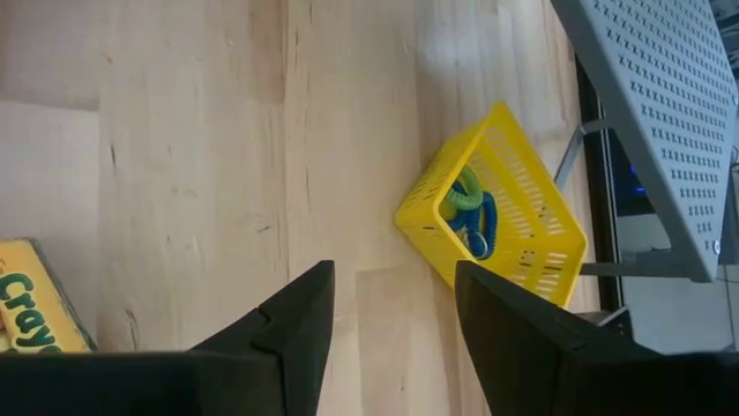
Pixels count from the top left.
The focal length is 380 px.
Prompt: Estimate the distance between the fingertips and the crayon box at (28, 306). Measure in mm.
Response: 136 mm

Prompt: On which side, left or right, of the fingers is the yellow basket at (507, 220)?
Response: Right

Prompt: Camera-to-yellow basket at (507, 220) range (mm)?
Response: 333 mm

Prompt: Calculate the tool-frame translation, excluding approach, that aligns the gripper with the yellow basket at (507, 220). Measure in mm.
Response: Right by 114 mm, then down by 69 mm

